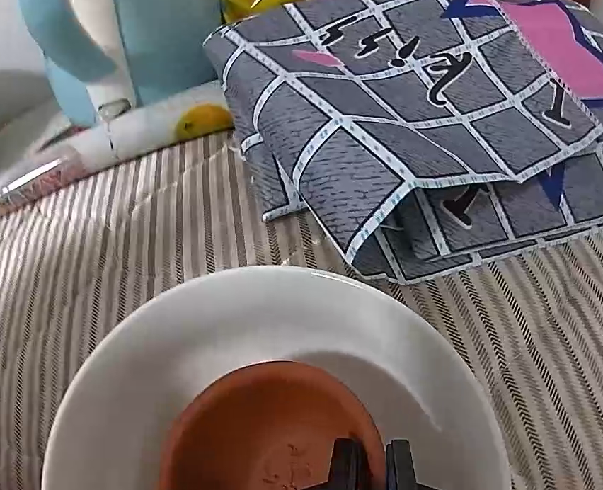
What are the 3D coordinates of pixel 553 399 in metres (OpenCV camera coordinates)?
(0.098, 0.057, 0.142)

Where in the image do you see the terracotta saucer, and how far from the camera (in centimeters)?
(250, 469), 11.4 centimeters

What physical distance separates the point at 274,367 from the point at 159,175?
0.180 metres

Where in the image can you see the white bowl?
[136, 426]

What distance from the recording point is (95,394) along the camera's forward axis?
11.1 centimetres

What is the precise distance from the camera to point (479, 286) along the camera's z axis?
179mm

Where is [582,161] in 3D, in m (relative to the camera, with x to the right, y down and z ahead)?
(0.149, -0.054, 0.201)

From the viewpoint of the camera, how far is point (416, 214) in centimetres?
18.9

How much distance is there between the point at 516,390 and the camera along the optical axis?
0.147 meters

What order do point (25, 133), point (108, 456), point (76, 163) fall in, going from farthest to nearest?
point (25, 133) > point (76, 163) > point (108, 456)

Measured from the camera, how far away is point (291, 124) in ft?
0.573

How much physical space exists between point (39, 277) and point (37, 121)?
0.228m

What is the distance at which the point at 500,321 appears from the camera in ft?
0.549

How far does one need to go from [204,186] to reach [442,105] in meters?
0.135

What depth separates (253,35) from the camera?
219 millimetres

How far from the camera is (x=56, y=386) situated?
0.176 meters

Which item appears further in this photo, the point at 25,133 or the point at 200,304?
the point at 25,133

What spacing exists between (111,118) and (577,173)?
28.5 centimetres

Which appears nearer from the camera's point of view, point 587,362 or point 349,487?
point 349,487
